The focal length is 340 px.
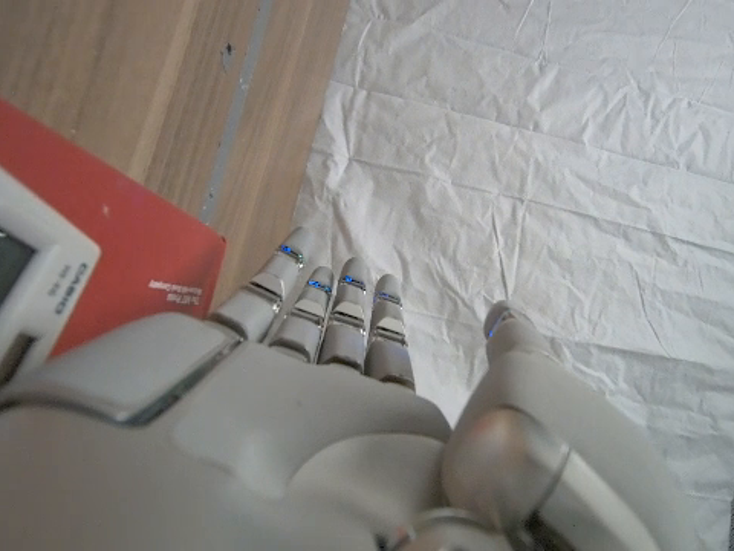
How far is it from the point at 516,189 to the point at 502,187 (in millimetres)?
24

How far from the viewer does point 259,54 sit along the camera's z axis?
280 millimetres

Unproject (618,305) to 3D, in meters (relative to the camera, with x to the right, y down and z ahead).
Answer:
(0.427, 0.047, 0.540)

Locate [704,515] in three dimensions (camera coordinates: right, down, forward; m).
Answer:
(0.568, 0.372, 0.518)

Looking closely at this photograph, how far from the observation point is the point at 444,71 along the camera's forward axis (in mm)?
563

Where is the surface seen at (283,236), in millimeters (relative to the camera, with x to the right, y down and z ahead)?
(-116, -51, 494)

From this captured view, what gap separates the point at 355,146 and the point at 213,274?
1.319 feet

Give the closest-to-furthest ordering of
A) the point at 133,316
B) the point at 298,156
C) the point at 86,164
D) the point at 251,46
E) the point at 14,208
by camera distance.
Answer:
1. the point at 14,208
2. the point at 86,164
3. the point at 133,316
4. the point at 251,46
5. the point at 298,156

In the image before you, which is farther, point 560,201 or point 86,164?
point 560,201

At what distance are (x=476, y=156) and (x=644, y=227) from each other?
1.046ft

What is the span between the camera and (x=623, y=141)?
566 mm

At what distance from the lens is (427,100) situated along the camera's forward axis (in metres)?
0.558

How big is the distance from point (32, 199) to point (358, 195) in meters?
0.468

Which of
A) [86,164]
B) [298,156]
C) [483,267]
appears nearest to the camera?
[86,164]

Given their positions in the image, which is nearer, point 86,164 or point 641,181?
point 86,164

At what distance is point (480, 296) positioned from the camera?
53.0 centimetres

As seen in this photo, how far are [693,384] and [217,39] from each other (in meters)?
0.791

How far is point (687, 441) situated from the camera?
53.1 cm

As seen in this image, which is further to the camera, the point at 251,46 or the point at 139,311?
the point at 251,46

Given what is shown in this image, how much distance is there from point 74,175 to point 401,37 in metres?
0.593

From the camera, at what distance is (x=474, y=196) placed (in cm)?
54.5

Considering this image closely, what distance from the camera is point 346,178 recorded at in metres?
0.535

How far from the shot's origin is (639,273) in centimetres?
54.7
